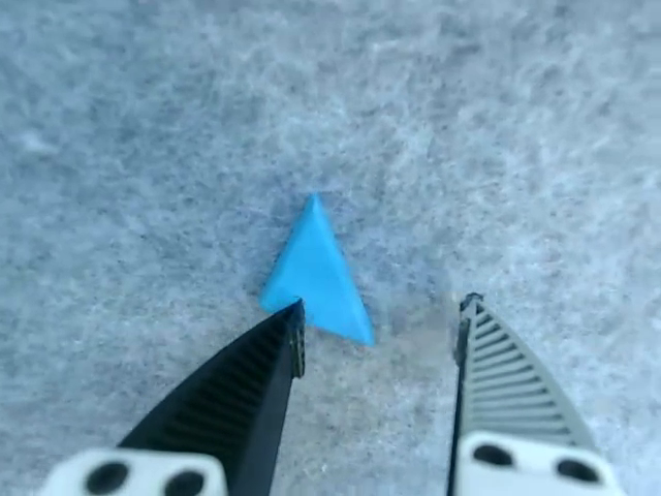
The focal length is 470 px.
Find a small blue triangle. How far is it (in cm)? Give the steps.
Location: (315, 273)
Edges: (261, 303), (348, 266)
Apparent span = √((348 - 261)² + (303 - 266)²) = 95 px
Physical span ≈ 2.6 cm
Distance = focal length × physical span / apparent span = 470 × 2.6 / 95 = 12.9 cm
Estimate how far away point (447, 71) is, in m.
0.10
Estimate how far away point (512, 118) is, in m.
0.10
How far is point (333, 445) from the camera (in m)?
0.16
